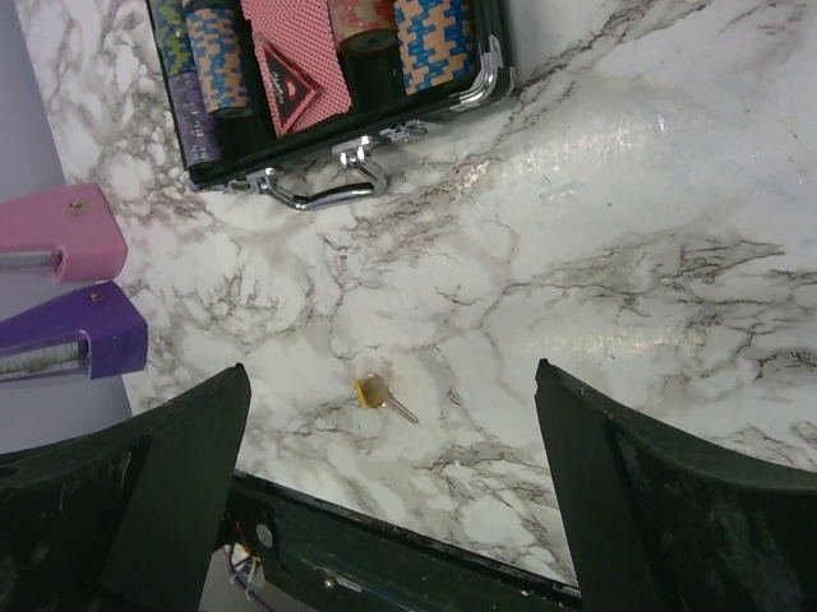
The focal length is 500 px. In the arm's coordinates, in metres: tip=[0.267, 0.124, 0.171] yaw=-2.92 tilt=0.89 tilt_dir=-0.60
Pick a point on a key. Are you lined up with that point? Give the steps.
Key: pixel (373, 389)
Going straight down, the gripper lands at: (591, 284)
Gap right in the picture: about -0.158 m
Gap up in the picture: about -0.102 m
Picture right, in the arm's axes = (cos(yaw), sin(yaw)) = (cos(-2.92), sin(-2.92)) = (-0.976, -0.220)
Picture up, in the arm's axes = (-sin(yaw), cos(yaw)) = (0.220, -0.976)
Move = gap right * picture right + gap up * picture up = -0.158 * (-0.976, -0.220) + (-0.102) * (0.220, -0.976) = (0.132, 0.134) m
Goal = tip + move = (0.267, 0.124) + (0.132, 0.134) = (0.399, 0.258) m
Length of the move = sqrt(0.132^2 + 0.134^2) = 0.188 m
Lined up (within 0.02 m)? 0.188 >= 0.02, so no
